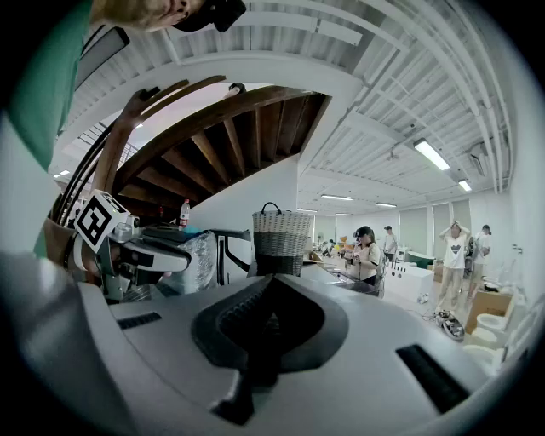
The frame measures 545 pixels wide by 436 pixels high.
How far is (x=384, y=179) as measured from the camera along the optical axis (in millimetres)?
2856

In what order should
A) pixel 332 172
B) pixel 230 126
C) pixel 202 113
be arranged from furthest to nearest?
pixel 332 172
pixel 230 126
pixel 202 113

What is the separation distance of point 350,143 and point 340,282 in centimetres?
223.0

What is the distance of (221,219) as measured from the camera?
1.925 m

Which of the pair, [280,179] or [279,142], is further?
[280,179]

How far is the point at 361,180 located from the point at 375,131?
2.269m

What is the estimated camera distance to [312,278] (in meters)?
0.764

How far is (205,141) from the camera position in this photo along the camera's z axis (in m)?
1.012

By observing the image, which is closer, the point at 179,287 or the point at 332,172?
the point at 179,287

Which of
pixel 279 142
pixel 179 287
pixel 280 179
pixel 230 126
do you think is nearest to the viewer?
pixel 179 287

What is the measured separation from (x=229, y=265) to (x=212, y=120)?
1.458m

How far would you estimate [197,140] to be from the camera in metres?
0.887

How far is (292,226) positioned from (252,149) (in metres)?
1.257

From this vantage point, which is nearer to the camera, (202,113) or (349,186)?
(202,113)

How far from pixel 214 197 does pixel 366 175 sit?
3644 mm

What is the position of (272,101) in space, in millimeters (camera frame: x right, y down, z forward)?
(-12, -924, 860)

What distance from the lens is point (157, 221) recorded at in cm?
123.4

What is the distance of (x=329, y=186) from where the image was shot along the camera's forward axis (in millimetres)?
3783

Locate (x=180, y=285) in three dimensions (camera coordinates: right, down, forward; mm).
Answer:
(-539, 412, 581)

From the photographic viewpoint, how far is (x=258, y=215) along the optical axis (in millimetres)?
882

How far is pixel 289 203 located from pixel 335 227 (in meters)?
4.132

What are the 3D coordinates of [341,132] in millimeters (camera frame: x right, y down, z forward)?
(1057, -1275, 1677)

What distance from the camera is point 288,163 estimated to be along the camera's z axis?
7.240 ft
